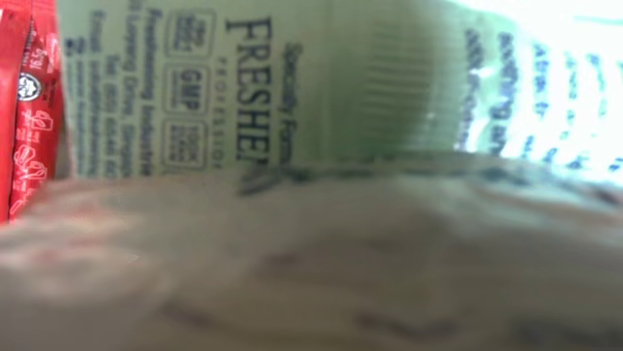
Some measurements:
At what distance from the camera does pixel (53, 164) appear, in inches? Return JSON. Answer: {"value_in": 3.8}
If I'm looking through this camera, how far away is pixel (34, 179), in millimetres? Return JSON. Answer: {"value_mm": 95}
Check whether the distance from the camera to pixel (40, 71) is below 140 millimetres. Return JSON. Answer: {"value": true}
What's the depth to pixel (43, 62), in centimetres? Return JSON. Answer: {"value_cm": 9.2}
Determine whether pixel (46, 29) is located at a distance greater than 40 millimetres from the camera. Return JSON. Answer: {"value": true}
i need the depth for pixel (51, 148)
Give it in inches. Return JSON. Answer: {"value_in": 3.8}
